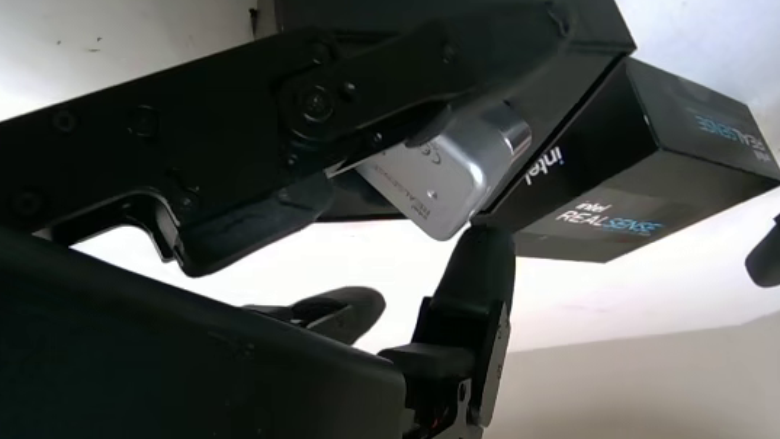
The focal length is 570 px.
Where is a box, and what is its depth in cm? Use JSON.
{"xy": [661, 153], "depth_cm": 19.6}
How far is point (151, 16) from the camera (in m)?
0.155
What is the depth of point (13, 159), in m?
0.070
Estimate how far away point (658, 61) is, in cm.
21.6
